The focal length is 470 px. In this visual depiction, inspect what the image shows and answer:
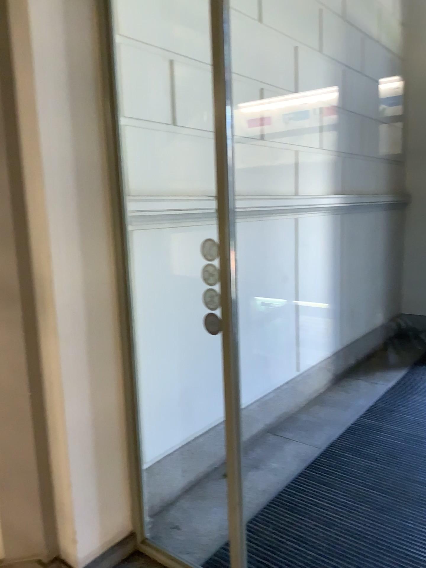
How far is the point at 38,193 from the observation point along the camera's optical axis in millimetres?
1991

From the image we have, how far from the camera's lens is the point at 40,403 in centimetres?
222

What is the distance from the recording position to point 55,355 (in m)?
2.14

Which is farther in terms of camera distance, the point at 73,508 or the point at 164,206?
the point at 164,206

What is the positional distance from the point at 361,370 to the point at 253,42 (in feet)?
11.0

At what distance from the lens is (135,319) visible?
8.57 ft

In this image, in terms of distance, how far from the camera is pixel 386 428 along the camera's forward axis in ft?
12.0

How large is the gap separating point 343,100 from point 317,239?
136cm

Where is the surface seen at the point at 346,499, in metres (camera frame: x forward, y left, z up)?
(2.84, -0.81, -1.33)

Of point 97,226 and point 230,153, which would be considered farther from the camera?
point 230,153

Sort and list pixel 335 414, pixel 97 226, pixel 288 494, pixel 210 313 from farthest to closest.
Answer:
1. pixel 335 414
2. pixel 288 494
3. pixel 97 226
4. pixel 210 313

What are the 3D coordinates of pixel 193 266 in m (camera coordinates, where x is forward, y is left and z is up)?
(2.95, 0.12, 0.07)

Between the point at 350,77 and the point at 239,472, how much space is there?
3.90m

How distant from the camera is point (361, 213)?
4.88 meters

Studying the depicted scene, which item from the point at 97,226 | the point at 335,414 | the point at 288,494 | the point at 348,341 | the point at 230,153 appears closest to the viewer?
the point at 97,226

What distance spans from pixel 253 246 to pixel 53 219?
171cm

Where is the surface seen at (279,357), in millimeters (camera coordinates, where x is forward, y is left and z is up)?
(3904, -559, -658)

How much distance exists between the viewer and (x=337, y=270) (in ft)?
15.2

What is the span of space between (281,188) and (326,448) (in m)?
2.00

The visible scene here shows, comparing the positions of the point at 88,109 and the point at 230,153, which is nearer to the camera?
the point at 88,109

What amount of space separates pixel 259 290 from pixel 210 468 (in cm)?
130

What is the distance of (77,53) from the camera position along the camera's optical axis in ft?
6.73

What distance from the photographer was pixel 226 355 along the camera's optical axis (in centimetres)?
192
